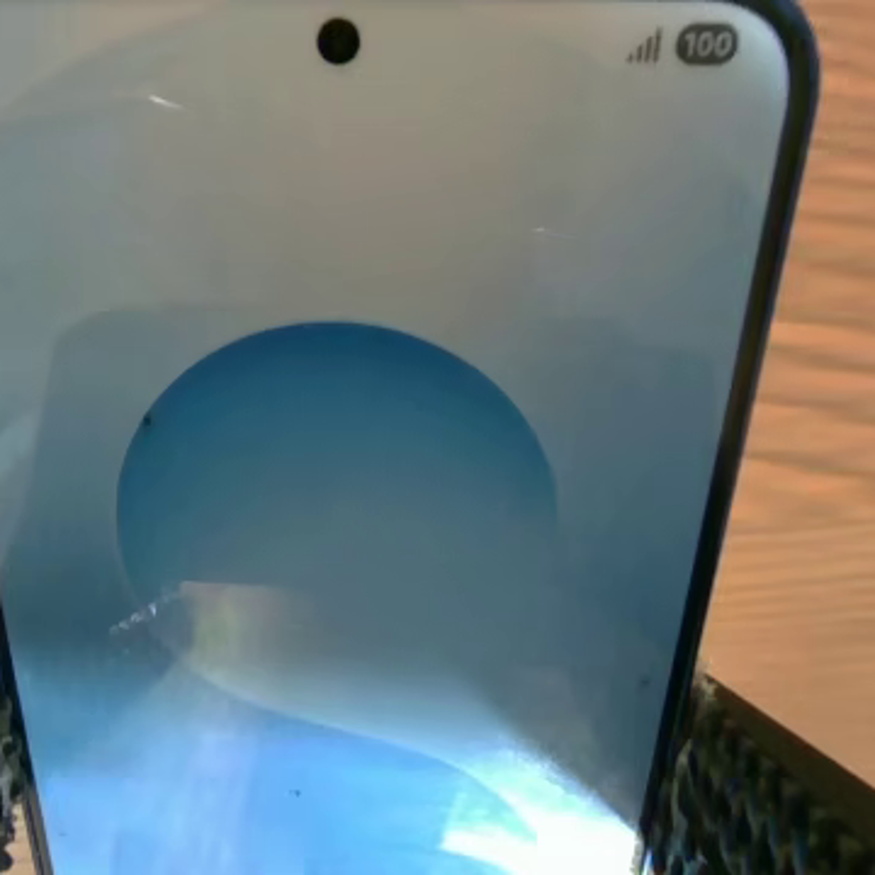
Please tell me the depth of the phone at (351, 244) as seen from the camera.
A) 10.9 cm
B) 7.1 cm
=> B
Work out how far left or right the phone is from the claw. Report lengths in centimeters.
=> right by 0.1 cm
